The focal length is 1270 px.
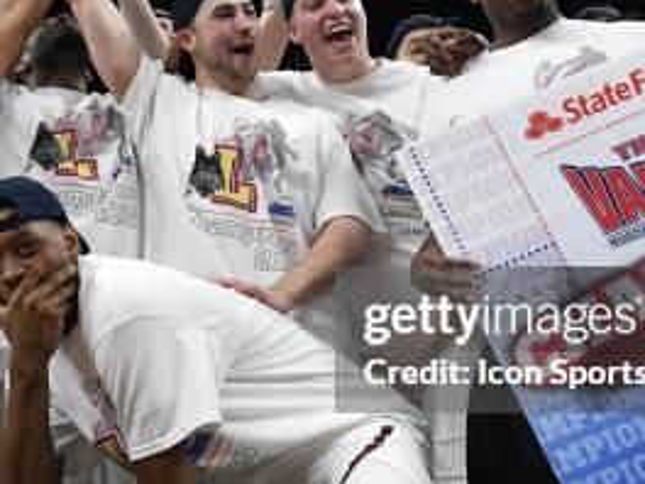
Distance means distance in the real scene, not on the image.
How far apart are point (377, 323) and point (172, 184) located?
1.95 ft

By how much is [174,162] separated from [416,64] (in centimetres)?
99

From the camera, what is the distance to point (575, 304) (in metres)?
2.35

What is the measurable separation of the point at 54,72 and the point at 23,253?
1.38 m

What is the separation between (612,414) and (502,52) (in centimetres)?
109

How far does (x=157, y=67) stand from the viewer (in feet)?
10.8

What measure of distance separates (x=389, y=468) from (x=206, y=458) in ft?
1.11

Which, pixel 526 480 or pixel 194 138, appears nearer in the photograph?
pixel 526 480

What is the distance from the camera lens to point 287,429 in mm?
2466

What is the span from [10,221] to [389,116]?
137 cm

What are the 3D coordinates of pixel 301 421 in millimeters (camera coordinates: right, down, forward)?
(-42, 343, 2483)

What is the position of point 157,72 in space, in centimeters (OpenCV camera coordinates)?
(-43, -44, 328)

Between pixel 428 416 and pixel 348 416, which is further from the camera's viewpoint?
pixel 428 416

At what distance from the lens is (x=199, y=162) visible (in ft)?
10.2

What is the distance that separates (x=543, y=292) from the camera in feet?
7.76

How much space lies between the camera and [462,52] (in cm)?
333

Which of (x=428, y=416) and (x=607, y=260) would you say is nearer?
(x=607, y=260)

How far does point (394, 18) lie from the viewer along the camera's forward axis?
11.1m

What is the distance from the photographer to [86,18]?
317cm

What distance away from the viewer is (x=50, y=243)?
2.35 metres

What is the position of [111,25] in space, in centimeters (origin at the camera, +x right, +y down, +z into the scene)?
(-54, -55, 319)
